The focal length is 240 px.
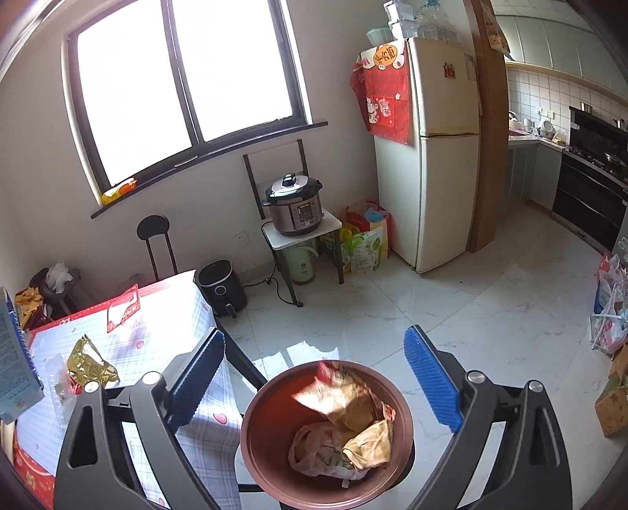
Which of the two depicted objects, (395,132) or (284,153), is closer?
(395,132)

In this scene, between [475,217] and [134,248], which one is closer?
[134,248]

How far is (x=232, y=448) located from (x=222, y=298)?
1.171 meters

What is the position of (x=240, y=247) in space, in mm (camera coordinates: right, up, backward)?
(-490, 92, -1579)

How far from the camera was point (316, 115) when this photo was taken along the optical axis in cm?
130.0

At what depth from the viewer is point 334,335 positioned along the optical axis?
1.240 meters

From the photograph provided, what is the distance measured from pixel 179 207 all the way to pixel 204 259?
0.401m

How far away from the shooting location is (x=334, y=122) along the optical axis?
4.428ft

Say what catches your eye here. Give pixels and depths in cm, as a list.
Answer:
- brown round bin (251, 432): 30.6 cm
- crumpled red-and-brown paper bag (353, 400): 35.0 cm
- black stool (154, 227): 108.9 cm
- fridge (444, 157): 102.1 cm
- pressure cooker (294, 204): 113.3 cm

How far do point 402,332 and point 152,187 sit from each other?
5.305 feet

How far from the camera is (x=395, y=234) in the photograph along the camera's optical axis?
61.86 inches

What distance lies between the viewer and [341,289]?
1.505 meters

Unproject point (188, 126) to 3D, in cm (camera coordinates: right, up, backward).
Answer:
(-75.5, 81.6, -115.7)

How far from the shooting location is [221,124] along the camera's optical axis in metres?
1.255

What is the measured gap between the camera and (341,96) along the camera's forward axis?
1259mm

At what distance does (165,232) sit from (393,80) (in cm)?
143.2

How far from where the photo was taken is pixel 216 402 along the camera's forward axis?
34.0cm

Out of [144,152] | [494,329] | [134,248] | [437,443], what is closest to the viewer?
[437,443]
